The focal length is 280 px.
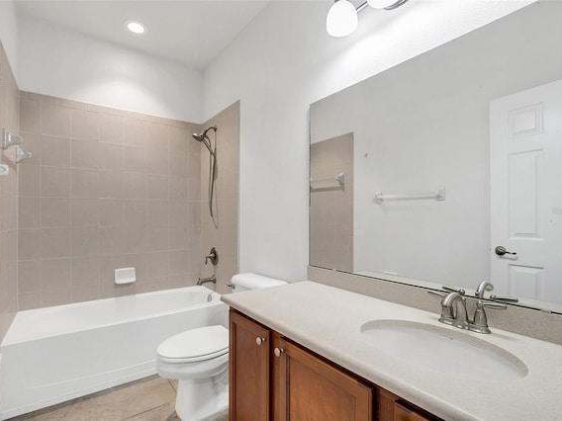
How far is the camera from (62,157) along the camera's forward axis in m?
2.36

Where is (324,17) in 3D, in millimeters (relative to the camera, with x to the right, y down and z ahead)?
(247, -1121, 1634)

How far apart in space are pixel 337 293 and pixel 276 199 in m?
0.84

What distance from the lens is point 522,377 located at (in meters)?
0.74

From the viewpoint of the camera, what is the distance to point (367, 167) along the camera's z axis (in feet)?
4.74

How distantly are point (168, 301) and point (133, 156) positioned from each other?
1490 millimetres

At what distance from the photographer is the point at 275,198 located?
2015mm

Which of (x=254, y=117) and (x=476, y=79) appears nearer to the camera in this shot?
(x=476, y=79)

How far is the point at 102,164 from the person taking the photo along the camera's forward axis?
2.53 meters

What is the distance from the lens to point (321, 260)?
5.36ft

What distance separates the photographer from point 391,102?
1.33 m

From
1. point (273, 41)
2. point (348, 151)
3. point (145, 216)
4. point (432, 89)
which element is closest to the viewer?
point (432, 89)

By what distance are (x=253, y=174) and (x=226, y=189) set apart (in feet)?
1.67

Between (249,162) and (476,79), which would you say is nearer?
(476,79)

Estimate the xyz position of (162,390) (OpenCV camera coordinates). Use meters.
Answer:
(-0.85, 1.29, 1.98)

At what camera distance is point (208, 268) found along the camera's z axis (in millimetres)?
2917

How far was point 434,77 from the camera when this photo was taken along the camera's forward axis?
118 centimetres

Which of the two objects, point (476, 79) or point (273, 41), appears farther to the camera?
point (273, 41)

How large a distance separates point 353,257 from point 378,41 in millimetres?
1076

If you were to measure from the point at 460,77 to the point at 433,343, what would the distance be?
100cm

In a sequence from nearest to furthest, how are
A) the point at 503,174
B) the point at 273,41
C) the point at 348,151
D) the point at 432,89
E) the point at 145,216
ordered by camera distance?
the point at 503,174 → the point at 432,89 → the point at 348,151 → the point at 273,41 → the point at 145,216

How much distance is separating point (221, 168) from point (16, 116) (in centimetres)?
162

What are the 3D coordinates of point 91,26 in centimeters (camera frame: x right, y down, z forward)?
(-160, -155, 230)
